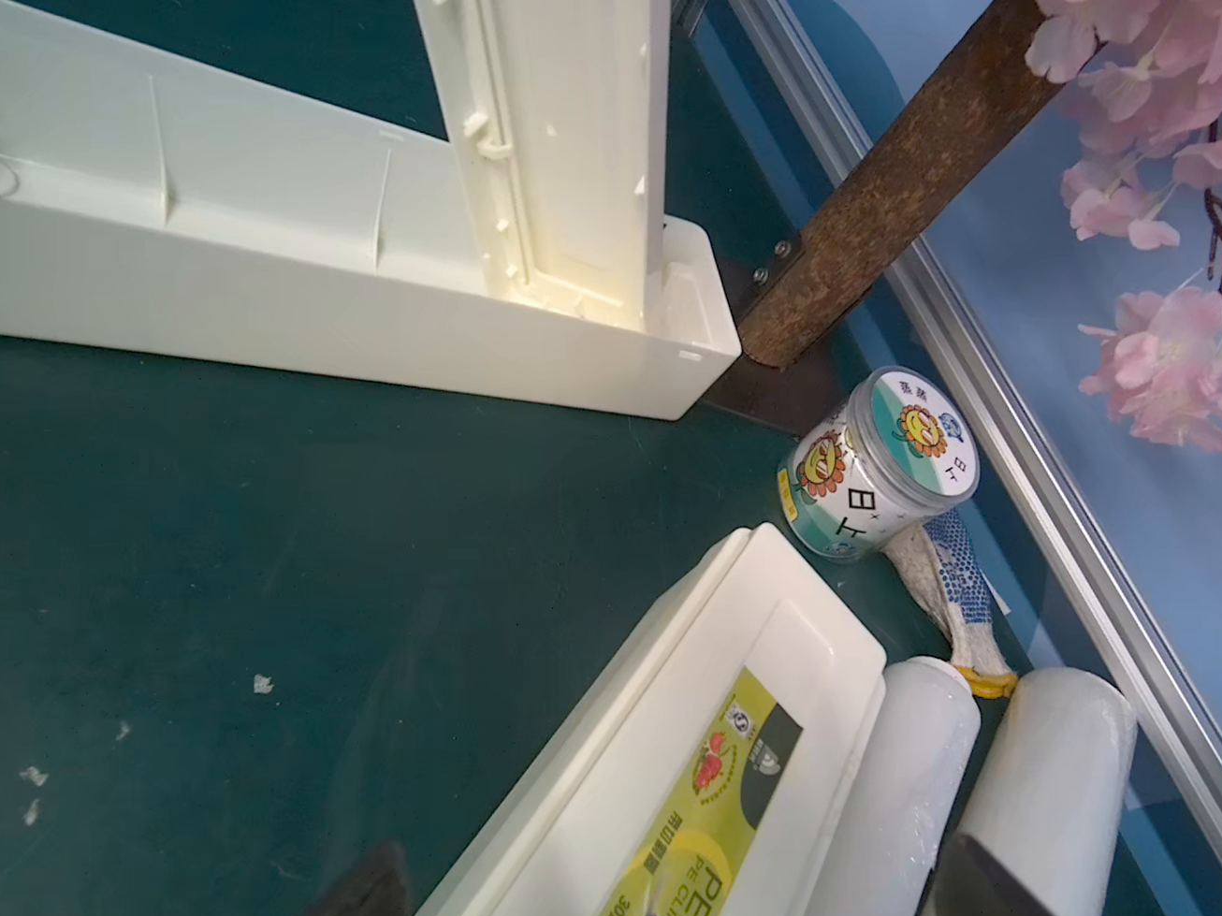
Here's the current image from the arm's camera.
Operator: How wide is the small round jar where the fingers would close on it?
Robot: 2.9 inches.
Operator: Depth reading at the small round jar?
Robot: 13.5 inches.
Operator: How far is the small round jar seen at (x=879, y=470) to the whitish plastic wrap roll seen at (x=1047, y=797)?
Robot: 7.4 inches.
